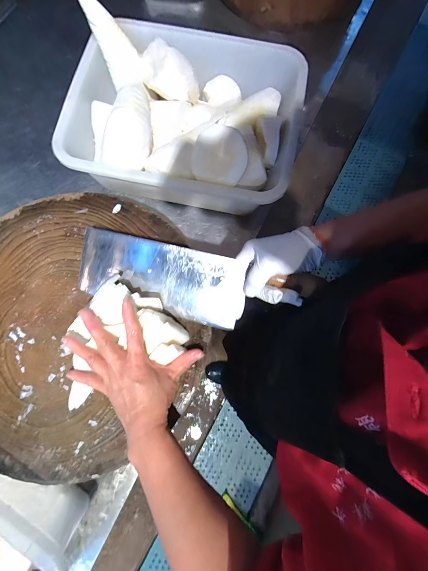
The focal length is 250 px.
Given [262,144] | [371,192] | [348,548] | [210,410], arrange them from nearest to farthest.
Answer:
[348,548] → [262,144] → [210,410] → [371,192]

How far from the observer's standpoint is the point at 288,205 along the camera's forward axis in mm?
1393

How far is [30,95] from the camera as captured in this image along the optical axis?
1.764ft

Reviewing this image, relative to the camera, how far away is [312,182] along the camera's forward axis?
1.28 meters

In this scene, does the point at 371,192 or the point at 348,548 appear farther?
the point at 371,192

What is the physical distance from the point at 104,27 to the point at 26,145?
0.29 m

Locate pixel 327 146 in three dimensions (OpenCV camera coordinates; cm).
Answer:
(55.8, -69.1, 126.1)

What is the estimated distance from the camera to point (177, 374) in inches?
13.22

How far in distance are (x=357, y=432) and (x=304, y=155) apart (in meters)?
1.28

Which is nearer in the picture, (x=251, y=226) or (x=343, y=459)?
(x=343, y=459)

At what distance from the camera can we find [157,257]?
1.172 feet

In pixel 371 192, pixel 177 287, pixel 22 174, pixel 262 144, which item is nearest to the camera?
pixel 177 287

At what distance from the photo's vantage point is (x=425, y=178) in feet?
4.32

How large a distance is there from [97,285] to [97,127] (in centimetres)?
31.1

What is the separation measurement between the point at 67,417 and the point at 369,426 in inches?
13.99

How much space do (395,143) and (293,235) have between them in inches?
60.73

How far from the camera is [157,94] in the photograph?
0.47 m

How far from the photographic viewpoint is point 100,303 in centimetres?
33.3

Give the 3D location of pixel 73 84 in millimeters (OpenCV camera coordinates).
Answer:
(-239, -343, 405)

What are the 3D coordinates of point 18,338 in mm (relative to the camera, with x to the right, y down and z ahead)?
(-285, 76, 354)

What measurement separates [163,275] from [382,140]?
157.7 cm

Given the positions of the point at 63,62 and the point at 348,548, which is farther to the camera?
the point at 63,62

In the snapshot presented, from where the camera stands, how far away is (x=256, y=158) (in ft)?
1.35
